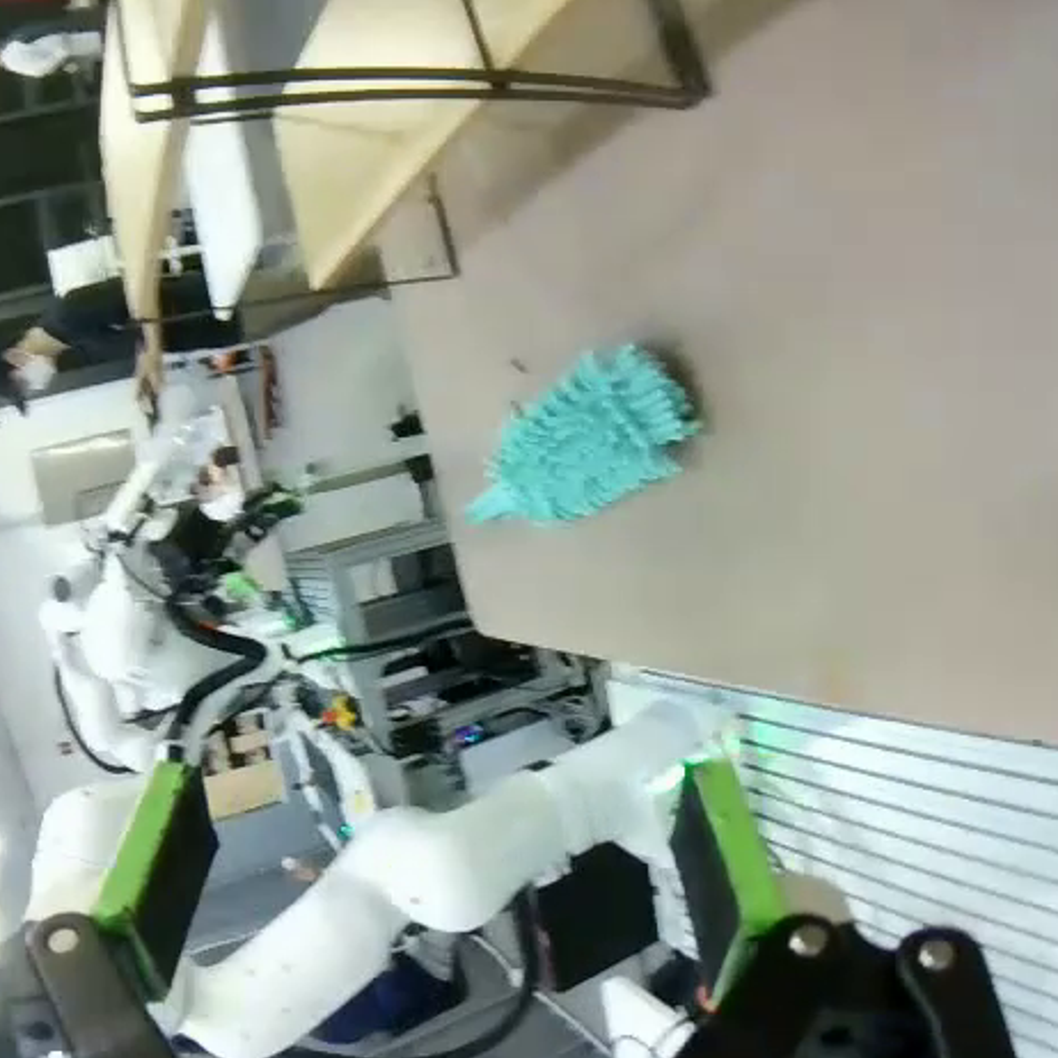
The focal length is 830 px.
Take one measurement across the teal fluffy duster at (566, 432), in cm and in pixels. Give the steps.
Physical size ≈ 10.6 cm
Edge pixels: (548, 393), (602, 506)
Size in the image = √((602 − 548)² + (506 − 393)²) = 125 px
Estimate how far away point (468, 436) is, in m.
0.93
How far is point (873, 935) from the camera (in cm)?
68.1
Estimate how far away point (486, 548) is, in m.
0.97
